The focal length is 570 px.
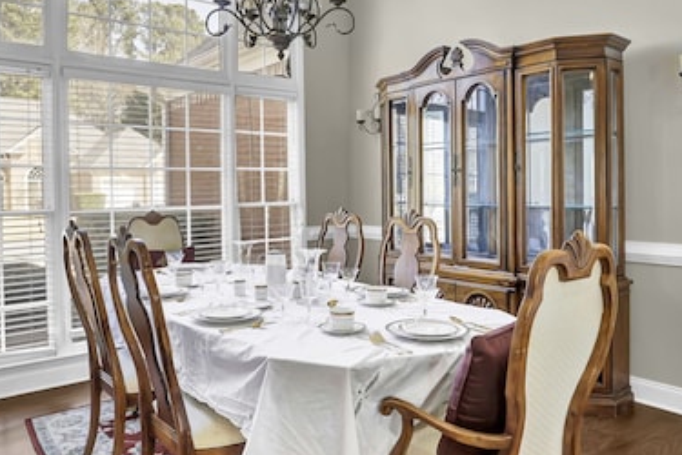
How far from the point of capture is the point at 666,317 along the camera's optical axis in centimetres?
338

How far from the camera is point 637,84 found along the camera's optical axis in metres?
3.37

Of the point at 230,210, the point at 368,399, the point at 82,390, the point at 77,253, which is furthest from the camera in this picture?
the point at 230,210

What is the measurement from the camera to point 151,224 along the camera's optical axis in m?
3.88

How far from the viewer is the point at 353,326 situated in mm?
2040

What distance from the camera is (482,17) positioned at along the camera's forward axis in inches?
165

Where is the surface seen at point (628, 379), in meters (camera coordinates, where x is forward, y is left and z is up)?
(3.46, -1.70, -0.89)

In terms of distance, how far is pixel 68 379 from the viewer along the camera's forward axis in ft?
12.9

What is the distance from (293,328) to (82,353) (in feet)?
8.18

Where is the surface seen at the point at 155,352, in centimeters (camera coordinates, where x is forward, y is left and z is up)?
(196, 63, -42)

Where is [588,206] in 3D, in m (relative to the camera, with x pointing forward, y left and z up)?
(3.34, -1.44, 0.13)

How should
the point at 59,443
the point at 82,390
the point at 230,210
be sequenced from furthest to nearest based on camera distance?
the point at 230,210
the point at 82,390
the point at 59,443

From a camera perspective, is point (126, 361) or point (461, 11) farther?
point (461, 11)

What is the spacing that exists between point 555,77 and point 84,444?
10.6 ft

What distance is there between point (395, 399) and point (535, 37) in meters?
3.05

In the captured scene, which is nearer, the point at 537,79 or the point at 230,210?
the point at 537,79

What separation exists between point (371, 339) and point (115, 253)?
39.1 inches

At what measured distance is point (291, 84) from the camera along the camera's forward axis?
498 centimetres

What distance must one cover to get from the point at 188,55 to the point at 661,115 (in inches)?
131

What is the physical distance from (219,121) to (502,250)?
2.45 meters

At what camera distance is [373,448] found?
1.74 meters

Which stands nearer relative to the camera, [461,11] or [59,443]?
[59,443]

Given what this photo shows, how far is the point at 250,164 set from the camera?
4814 millimetres
